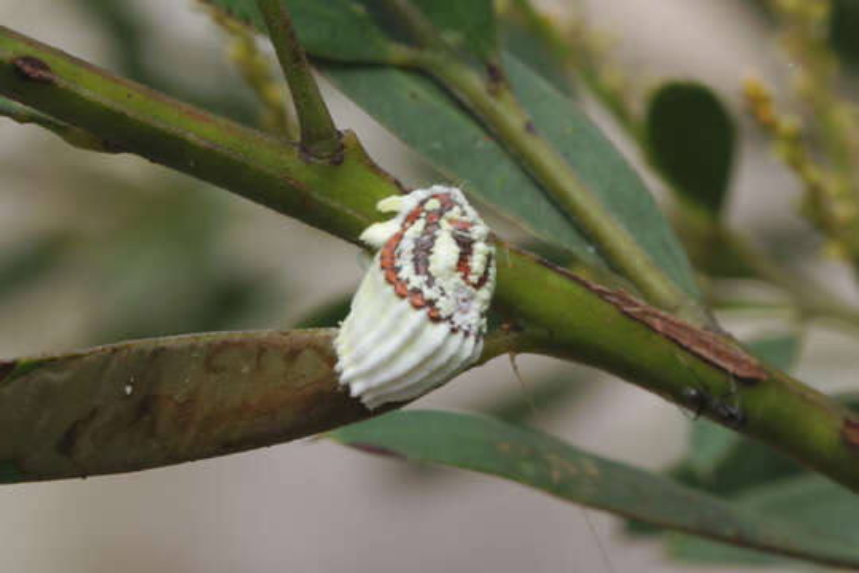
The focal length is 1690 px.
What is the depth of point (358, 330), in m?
0.065
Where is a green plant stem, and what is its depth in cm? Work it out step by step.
Position in the image: (563, 183)
Opposite edges: (433, 53), (697, 323)
Span in the image = sqrt((697 - 433)^2 + (323 - 53)^2) = 378 px
Actual span: about 1.7 cm
Distance = focal length * actual span / span in the image = 1690 * 1.7 / 378 = 7.6 cm
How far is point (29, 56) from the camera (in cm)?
6.2
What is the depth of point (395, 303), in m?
0.065
